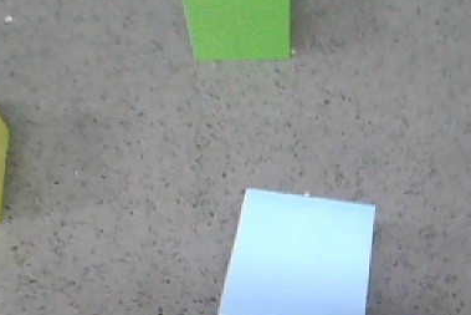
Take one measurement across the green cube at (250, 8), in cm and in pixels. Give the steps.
True size ≈ 6.1 cm
Opposite edges: (184, 8), (291, 8)
Size in pixels = 291 - 184 = 107 px
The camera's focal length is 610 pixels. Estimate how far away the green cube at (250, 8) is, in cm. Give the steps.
Depth = focal length · true size / size in pixels = 610 · 6.1 / 107 = 34.8 cm
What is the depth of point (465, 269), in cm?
32.6
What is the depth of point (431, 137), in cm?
36.3
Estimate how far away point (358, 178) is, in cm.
34.9
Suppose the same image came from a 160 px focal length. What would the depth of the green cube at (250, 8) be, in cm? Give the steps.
Depth = focal length · true size / size in pixels = 160 · 6.1 / 107 = 9.1 cm
